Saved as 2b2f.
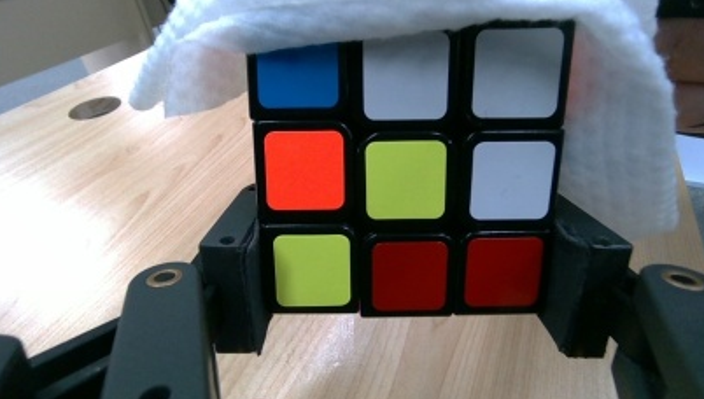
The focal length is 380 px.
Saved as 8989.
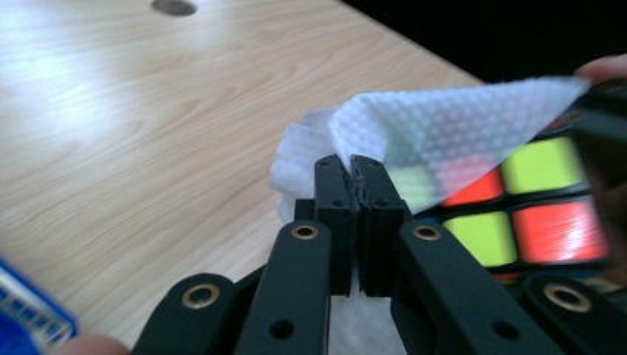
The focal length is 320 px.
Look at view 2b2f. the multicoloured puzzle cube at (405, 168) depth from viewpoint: 0.077 m
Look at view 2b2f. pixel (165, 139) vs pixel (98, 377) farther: pixel (165, 139)
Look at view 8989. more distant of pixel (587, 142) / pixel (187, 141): pixel (187, 141)
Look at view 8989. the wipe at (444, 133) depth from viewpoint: 0.120 m
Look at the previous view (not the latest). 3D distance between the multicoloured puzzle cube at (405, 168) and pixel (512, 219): 0.025 m
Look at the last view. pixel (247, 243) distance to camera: 0.192 m
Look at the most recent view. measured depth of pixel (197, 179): 0.215 m
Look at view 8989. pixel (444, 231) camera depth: 0.073 m
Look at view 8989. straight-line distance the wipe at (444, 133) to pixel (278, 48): 0.288 m
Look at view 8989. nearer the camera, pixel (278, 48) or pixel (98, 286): pixel (98, 286)
